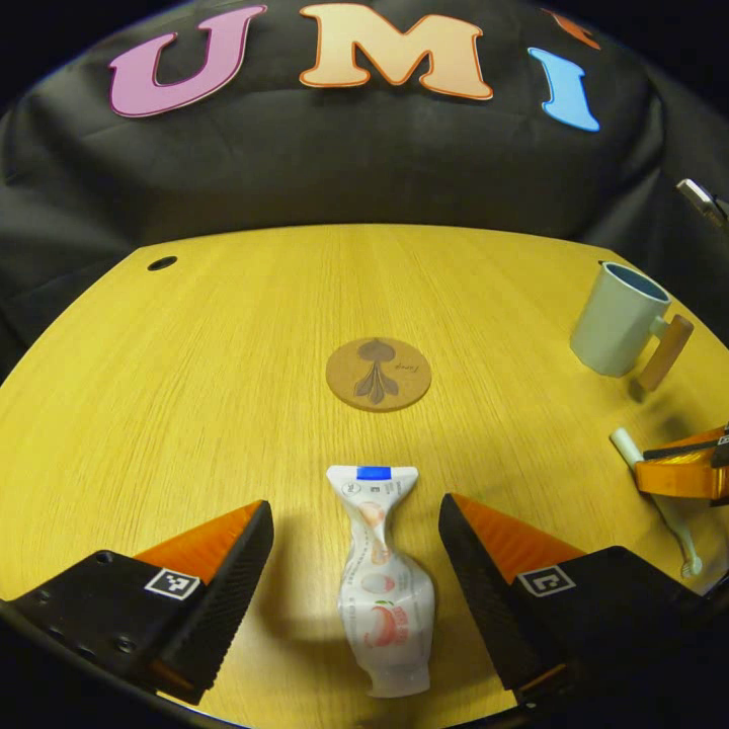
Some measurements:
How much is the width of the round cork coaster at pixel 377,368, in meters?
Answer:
Approx. 0.082 m.
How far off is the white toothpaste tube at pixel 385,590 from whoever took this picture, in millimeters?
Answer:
Approx. 116 mm.
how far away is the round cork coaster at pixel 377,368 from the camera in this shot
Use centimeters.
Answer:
Approx. 25.8 cm.
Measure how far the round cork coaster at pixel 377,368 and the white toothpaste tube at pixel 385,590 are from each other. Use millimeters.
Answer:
Approx. 184 mm.
